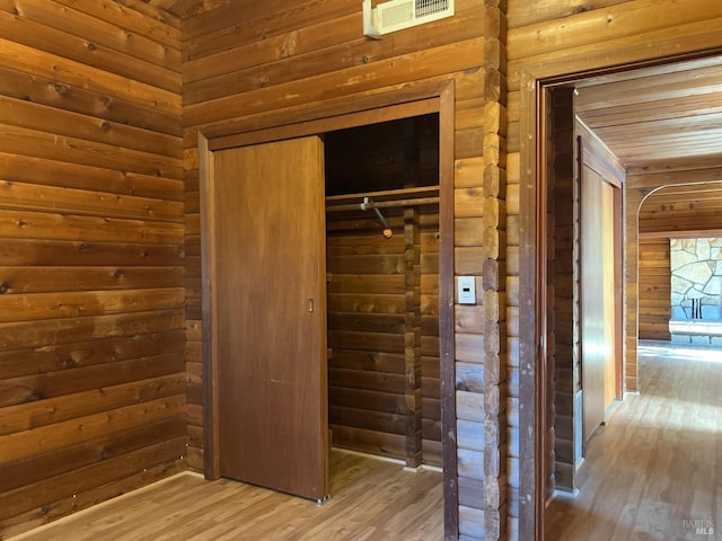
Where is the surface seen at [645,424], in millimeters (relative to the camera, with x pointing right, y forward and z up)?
(2342, 4391, -1266)

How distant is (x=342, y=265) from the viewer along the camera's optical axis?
3.77 m

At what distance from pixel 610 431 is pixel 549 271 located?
2.20 meters

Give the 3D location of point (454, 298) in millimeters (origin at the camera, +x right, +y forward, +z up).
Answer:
(413, 2367, -123)

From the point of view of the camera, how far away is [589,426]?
3.87 metres

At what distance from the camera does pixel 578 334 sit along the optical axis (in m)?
3.36

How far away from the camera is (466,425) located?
7.75 feet

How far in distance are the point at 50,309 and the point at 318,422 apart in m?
1.47

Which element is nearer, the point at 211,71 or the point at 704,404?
the point at 211,71

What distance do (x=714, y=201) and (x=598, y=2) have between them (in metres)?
6.49

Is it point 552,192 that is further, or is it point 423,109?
point 552,192

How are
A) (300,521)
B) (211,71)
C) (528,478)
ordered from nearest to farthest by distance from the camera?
1. (528,478)
2. (300,521)
3. (211,71)

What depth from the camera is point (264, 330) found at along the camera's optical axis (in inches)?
118

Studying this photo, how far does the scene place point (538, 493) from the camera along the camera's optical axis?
2.25 m

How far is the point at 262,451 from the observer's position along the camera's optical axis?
3.04 meters

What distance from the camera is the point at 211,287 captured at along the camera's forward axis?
319 cm

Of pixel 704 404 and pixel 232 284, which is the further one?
pixel 704 404

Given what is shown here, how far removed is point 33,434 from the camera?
2.58m

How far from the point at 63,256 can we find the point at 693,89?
368cm

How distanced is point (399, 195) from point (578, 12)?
1.47 m

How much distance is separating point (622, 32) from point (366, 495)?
256cm

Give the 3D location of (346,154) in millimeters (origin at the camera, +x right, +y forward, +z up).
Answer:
(-100, 3771, 817)

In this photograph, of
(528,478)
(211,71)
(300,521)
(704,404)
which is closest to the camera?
(528,478)
